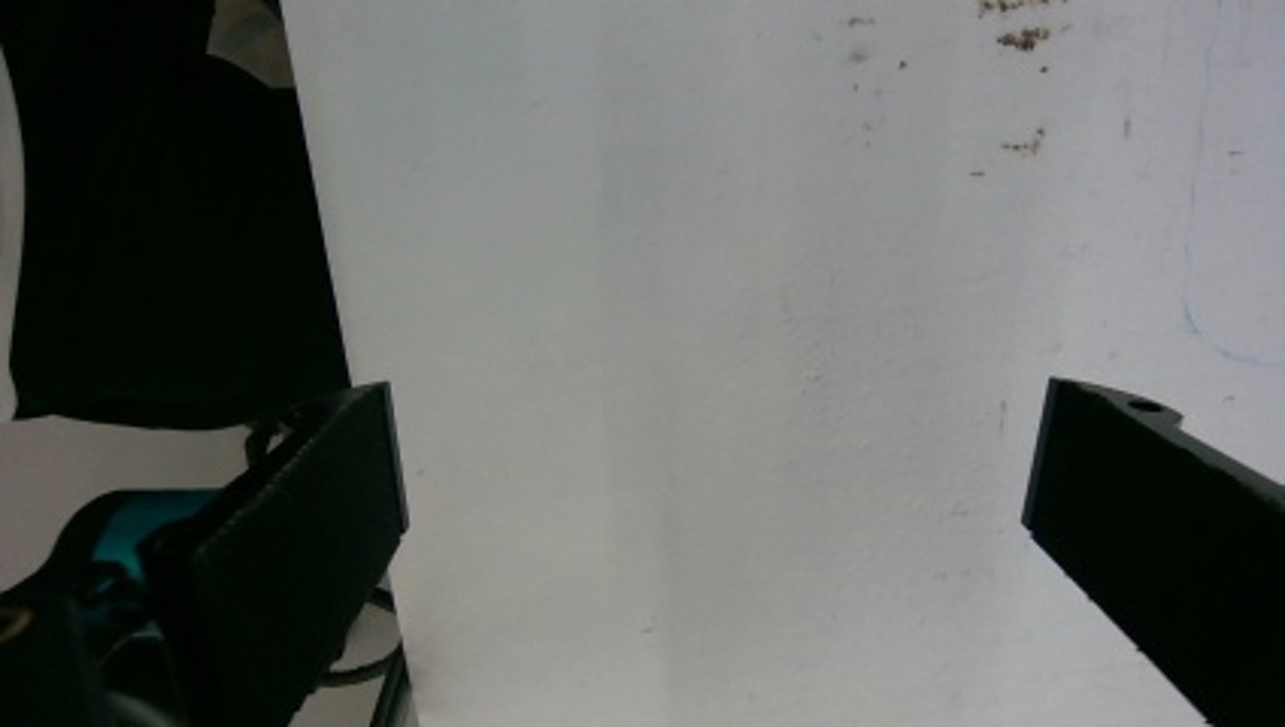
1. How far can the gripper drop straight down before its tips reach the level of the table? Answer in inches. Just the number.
4.9
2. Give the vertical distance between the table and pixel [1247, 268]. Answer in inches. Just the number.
0.0
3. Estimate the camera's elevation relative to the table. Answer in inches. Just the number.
9.1
